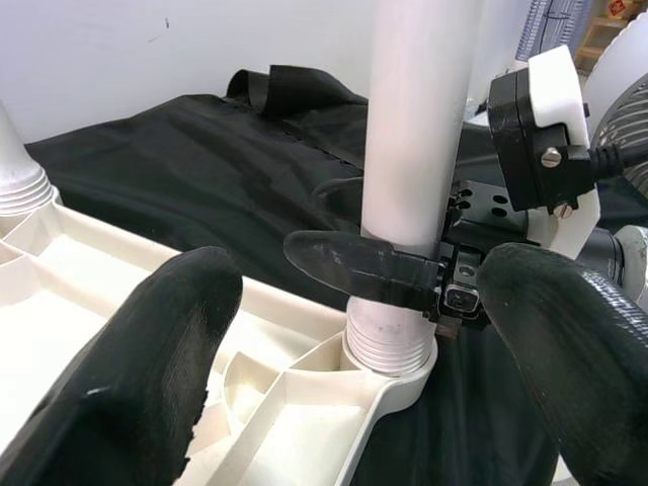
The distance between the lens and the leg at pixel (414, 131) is 158mm.
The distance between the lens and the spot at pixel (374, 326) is 219mm.
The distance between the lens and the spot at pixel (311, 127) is 551mm.
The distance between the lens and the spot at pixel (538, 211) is 172mm.
